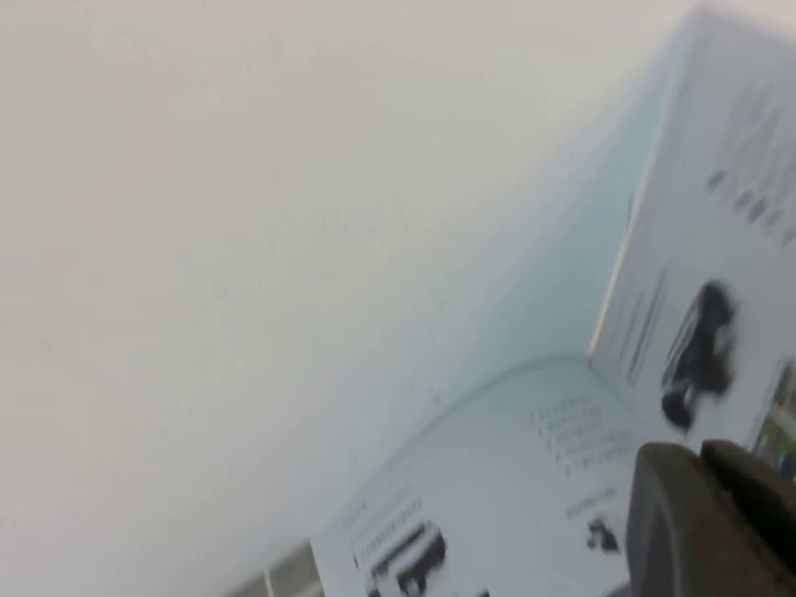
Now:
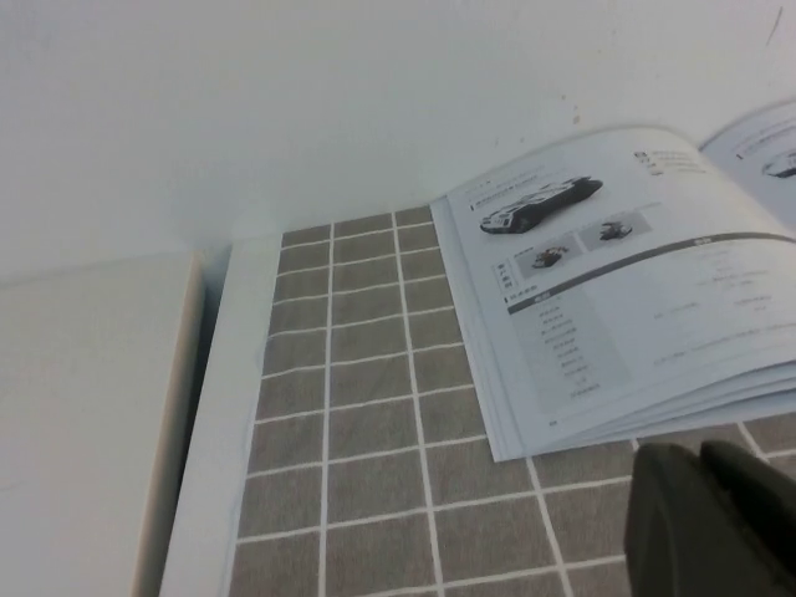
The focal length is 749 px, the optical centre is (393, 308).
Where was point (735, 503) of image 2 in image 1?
on the gripper
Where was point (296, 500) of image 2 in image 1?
out of view
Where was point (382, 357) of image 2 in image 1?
out of view
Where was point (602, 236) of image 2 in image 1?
out of view
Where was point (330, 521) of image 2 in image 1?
out of view
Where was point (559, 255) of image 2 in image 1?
out of view
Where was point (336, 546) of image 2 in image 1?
out of view
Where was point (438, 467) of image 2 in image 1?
out of view
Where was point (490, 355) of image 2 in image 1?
out of view
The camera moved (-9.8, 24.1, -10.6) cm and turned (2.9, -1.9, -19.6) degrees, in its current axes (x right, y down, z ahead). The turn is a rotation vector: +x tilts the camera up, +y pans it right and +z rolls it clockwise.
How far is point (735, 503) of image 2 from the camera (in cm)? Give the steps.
Match in image 1: it moves with the camera, so can't triangulate
Estimated depth: about 9.1 cm
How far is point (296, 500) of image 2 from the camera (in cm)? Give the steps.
Match in image 1: out of view, so can't triangulate
Estimated depth: about 36.8 cm
